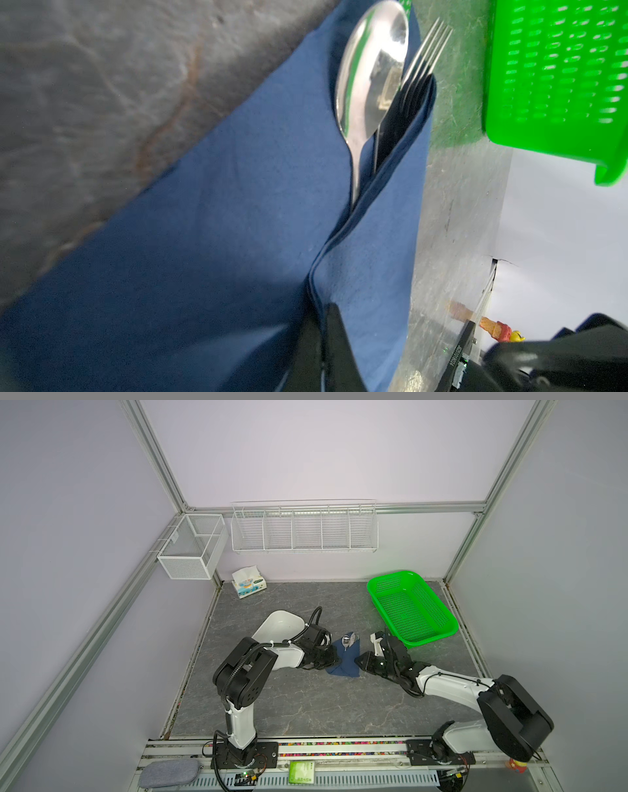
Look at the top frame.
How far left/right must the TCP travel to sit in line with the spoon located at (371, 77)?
20 mm right or so.

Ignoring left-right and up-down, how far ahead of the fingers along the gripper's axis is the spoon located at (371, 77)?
The spoon located at (371, 77): 25 mm.

